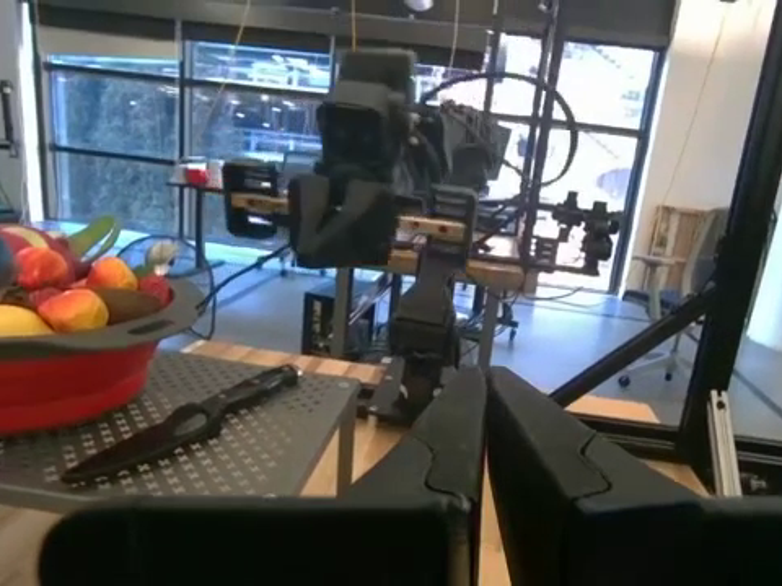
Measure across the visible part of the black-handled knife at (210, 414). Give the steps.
Actual size ≈ 19.0 cm
Endpoints: (65, 482), (299, 374)
Apparent size = √((299 - 65)² + (482 - 374)²) = 258 px
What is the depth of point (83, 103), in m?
4.589
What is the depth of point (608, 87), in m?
4.196
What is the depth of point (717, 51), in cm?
378.3
